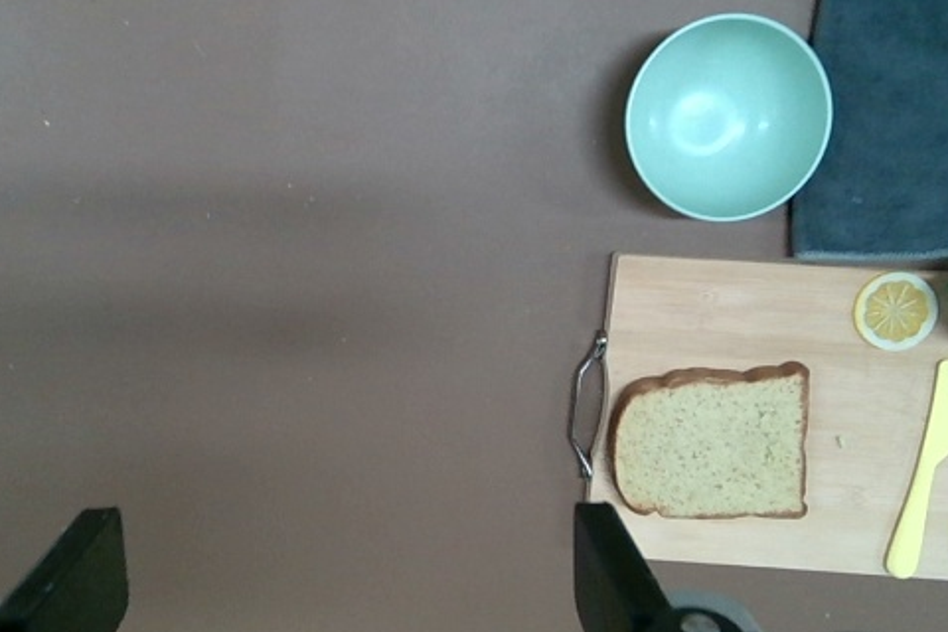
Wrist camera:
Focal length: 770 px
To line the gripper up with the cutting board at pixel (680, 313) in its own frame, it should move 21.7 centimeters right and 4.0 centimeters down.
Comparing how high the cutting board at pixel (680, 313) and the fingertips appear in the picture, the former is higher.
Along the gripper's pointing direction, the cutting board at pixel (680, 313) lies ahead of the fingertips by 38.7 centimeters.
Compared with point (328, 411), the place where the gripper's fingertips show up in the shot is lower.
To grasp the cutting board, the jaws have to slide right.
